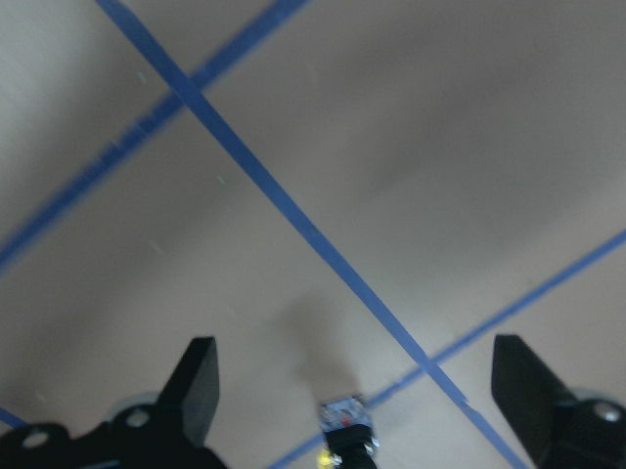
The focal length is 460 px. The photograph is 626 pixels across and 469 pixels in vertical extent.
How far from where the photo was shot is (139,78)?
223 mm

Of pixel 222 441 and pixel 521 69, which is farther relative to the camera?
pixel 222 441

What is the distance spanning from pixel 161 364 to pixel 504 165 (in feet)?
0.822

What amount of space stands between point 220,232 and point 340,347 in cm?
11.8

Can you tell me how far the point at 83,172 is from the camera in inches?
9.45

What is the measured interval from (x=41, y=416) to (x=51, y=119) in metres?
0.205

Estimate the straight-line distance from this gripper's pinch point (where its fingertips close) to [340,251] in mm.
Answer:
126

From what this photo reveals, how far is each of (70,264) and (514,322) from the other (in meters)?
0.294

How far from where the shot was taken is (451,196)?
0.276m

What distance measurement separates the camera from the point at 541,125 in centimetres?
26.4

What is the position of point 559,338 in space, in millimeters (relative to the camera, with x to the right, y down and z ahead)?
(179, 79, 342)

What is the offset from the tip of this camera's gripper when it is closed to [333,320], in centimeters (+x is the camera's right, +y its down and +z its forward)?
(-0.3, 2.0, 14.6)

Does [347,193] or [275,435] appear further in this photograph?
[275,435]

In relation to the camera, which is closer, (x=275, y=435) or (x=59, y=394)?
(x=59, y=394)

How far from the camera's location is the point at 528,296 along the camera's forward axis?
320 mm

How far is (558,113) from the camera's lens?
10.32 inches

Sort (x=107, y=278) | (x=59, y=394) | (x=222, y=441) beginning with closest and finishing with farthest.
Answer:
1. (x=107, y=278)
2. (x=59, y=394)
3. (x=222, y=441)

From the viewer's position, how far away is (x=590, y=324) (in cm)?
34.1

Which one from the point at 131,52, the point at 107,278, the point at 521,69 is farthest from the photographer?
the point at 107,278

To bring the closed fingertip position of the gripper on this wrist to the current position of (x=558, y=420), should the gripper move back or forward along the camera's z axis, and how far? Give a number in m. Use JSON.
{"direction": "back", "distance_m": 0.055}

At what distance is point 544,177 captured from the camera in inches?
11.01

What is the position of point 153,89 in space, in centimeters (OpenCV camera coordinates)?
(-8.3, -7.1, 22.6)

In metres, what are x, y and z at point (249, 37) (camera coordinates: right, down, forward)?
(-0.035, -0.095, 0.222)

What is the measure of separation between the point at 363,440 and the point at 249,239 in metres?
0.160

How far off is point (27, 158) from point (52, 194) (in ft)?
0.070

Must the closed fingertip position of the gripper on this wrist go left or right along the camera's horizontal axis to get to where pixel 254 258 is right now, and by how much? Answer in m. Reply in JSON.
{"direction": "left", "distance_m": 0.051}

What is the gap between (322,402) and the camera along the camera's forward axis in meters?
0.336
